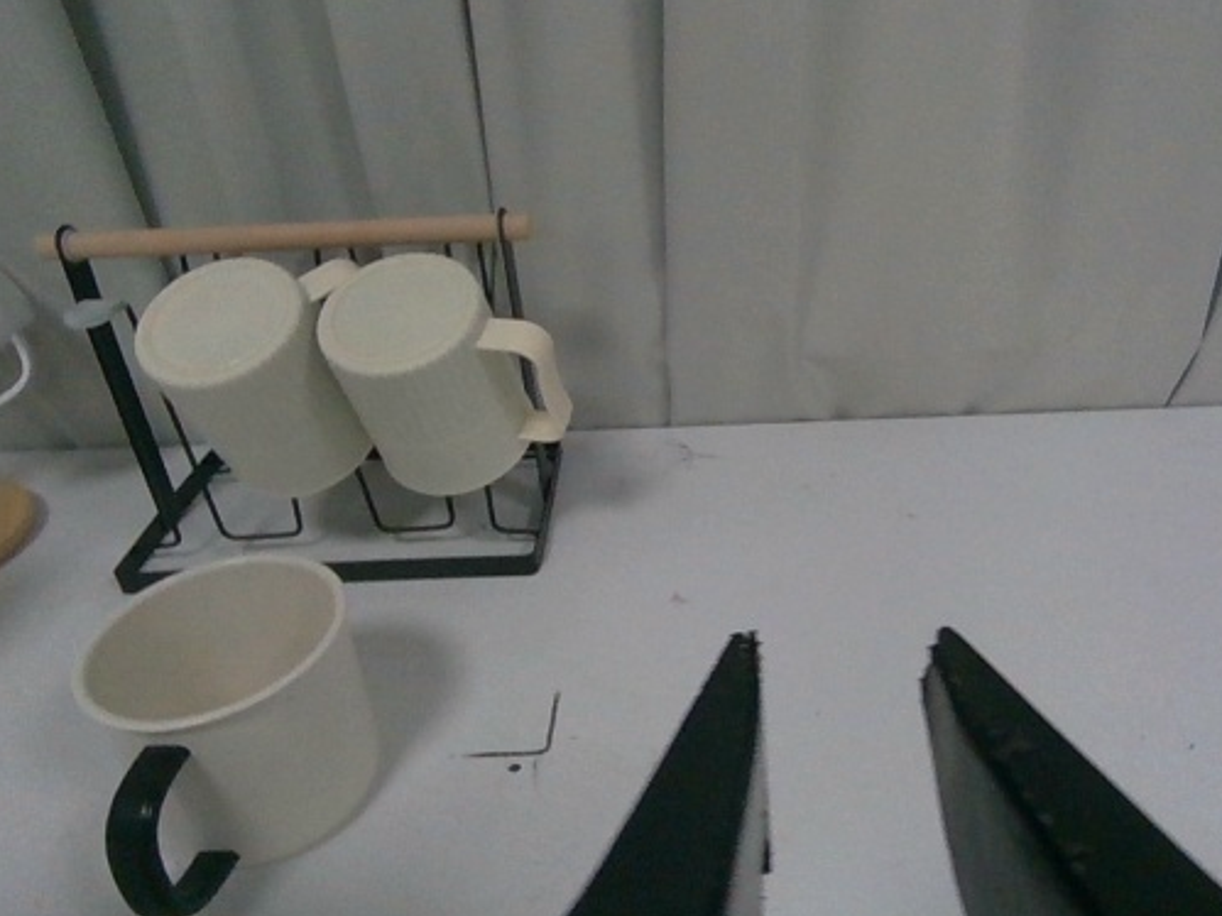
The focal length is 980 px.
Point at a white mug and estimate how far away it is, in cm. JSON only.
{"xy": [226, 346], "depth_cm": 42.1}
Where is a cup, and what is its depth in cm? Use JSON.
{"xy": [226, 674], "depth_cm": 40.5}
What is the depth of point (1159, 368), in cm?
63.5
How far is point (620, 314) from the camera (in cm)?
58.2
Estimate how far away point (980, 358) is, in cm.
62.6
